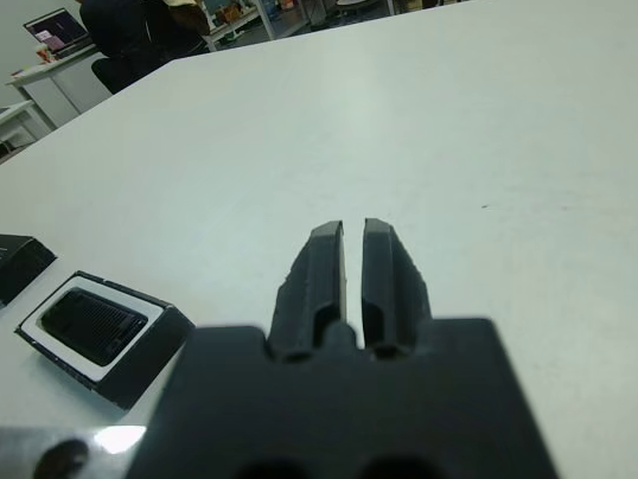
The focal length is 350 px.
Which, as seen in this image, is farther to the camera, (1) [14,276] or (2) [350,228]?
(1) [14,276]

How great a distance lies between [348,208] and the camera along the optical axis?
0.241 meters

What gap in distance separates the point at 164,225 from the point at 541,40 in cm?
39.1

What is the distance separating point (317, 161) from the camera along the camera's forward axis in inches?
11.93

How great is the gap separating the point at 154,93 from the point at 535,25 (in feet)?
2.200

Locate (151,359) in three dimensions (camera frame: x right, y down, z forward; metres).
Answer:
(-0.086, 0.062, 0.189)

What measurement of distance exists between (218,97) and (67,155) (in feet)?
0.892

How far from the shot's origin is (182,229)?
0.300 metres

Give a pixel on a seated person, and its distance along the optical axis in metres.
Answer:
[108, 14], 2.181 metres

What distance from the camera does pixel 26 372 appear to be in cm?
23.5

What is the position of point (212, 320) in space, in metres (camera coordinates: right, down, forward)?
(-0.061, 0.047, 0.209)

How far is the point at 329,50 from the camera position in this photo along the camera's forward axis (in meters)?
0.540

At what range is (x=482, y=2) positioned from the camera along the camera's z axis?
0.462 m

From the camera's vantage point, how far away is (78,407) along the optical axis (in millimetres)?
198

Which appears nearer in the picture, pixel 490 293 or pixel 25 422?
pixel 490 293

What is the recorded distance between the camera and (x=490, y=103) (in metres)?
0.274

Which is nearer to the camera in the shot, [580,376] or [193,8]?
[580,376]
